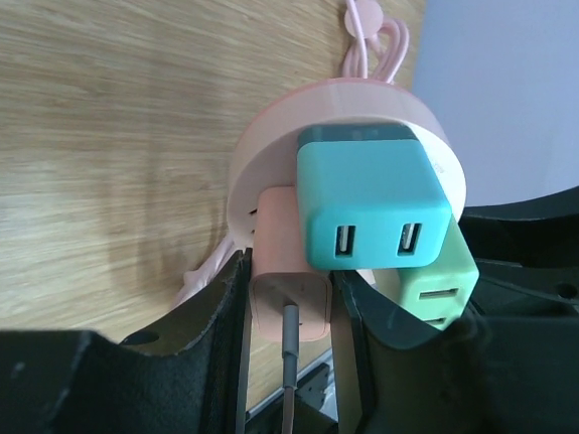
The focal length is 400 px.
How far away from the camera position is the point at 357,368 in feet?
0.285

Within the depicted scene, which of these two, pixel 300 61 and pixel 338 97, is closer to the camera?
pixel 338 97

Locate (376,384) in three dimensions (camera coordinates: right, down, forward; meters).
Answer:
(0.016, 0.031, 0.072)

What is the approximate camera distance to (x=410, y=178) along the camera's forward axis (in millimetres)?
111

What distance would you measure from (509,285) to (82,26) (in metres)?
0.241

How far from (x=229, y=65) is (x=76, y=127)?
11.9 cm

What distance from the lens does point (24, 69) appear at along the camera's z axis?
0.608ft

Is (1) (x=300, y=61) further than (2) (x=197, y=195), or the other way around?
(1) (x=300, y=61)

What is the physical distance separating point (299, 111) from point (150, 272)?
18.1 centimetres

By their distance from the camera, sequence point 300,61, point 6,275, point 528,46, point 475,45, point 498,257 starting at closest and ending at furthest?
1. point 6,275
2. point 498,257
3. point 300,61
4. point 528,46
5. point 475,45

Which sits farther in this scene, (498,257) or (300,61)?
(300,61)

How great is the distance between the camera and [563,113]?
1.654 feet

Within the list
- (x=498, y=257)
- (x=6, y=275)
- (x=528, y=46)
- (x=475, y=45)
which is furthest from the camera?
(x=475, y=45)

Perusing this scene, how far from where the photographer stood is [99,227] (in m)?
0.233

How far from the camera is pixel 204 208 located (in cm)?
29.9

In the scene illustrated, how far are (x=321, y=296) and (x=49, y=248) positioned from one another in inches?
6.38

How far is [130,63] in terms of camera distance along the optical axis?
0.740ft

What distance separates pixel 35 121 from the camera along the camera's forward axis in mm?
194

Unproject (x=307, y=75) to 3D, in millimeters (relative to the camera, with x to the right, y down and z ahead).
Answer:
(17, -131, 363)

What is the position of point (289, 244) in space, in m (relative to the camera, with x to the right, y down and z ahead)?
(0.000, 0.009, 0.131)

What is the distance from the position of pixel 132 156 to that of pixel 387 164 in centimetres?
17.7

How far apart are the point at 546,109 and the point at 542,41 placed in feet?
0.290

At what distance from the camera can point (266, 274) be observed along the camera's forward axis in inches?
4.87
